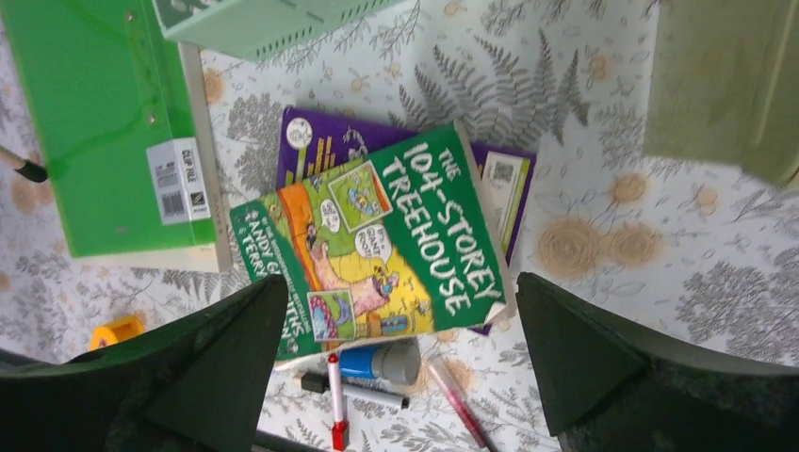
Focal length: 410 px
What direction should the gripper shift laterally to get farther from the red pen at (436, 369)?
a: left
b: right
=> a
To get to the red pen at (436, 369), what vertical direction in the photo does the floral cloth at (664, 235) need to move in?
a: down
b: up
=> a
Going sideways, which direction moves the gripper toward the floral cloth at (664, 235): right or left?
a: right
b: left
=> a
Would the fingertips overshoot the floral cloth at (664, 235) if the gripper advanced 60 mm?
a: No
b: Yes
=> a
